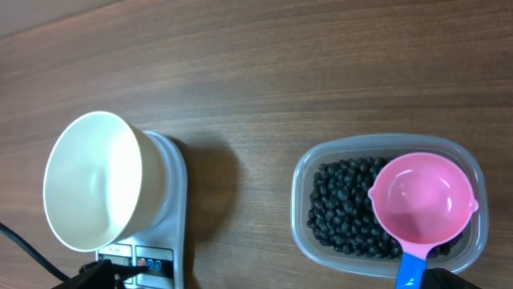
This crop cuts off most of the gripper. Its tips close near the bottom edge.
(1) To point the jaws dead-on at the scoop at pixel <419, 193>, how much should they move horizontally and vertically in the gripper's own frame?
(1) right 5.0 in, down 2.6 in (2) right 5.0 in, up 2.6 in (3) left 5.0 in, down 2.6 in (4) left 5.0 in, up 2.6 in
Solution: 1
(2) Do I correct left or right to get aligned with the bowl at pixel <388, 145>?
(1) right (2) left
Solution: 1
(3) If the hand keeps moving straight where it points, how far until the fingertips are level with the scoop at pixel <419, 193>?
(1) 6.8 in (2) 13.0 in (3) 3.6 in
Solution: 1
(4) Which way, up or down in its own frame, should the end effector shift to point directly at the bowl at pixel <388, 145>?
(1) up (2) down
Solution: 2
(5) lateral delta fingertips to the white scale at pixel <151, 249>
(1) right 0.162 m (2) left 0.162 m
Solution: 2
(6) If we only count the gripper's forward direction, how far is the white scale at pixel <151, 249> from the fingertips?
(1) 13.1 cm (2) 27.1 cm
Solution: 2
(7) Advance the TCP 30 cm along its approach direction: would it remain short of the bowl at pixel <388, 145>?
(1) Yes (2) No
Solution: 2
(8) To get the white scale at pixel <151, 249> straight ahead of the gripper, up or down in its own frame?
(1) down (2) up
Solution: 1
